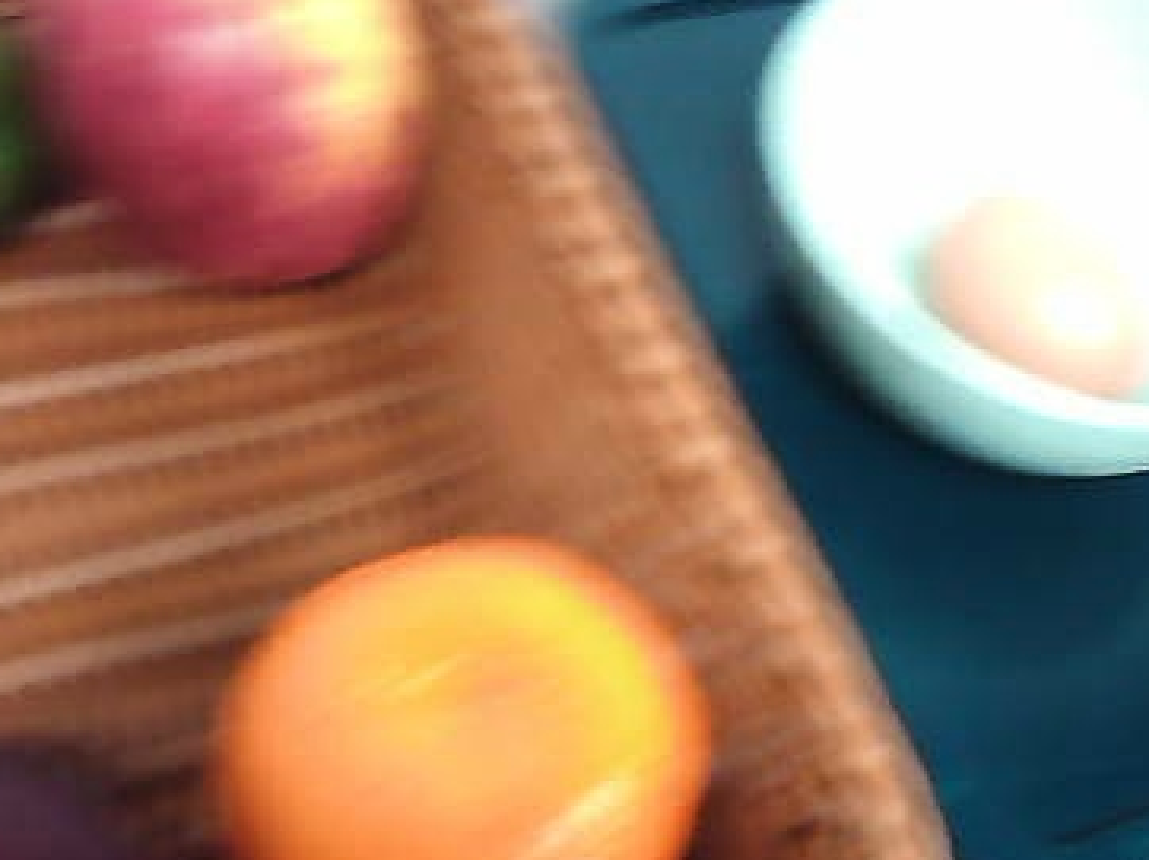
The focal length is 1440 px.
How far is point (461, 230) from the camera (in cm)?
31.9
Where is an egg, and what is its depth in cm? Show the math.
Location: (1017, 280)
Edge pixels: (938, 233), (1147, 352)
Span in the image = √((1147 − 938)² + (352 − 233)²) = 241 px
Actual span ≈ 6.1 cm
Depth = focal length × actual span ÷ span in the image = 1440 × 6.1 ÷ 241 = 36.4 cm
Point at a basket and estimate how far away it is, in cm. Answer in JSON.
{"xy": [17, 487], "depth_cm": 29.2}
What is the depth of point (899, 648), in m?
0.317
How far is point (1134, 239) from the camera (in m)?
0.378
